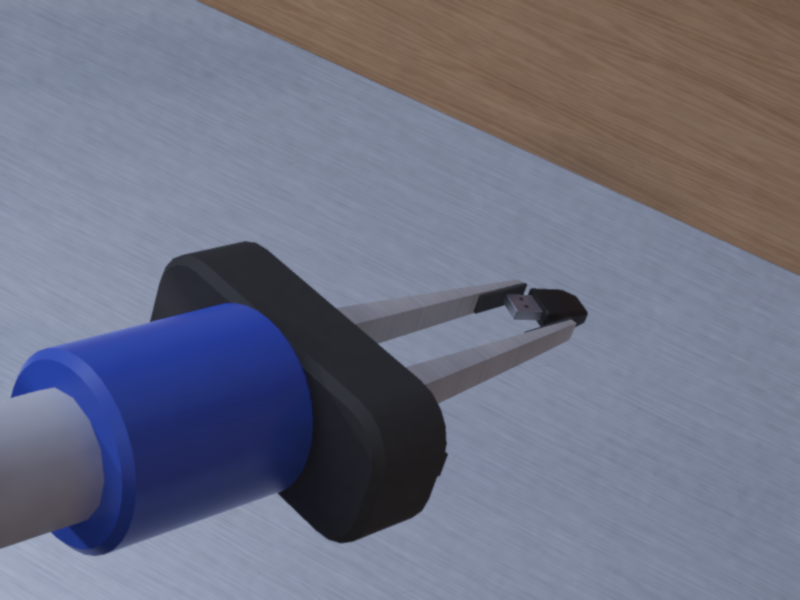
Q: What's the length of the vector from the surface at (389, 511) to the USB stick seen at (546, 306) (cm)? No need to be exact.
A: 15
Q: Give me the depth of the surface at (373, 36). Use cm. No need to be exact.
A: 186
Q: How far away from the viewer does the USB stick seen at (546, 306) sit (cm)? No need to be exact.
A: 68
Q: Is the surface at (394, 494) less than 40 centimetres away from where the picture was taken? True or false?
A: false
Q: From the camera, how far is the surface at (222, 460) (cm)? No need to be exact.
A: 53
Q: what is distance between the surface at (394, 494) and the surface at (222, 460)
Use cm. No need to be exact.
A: 6
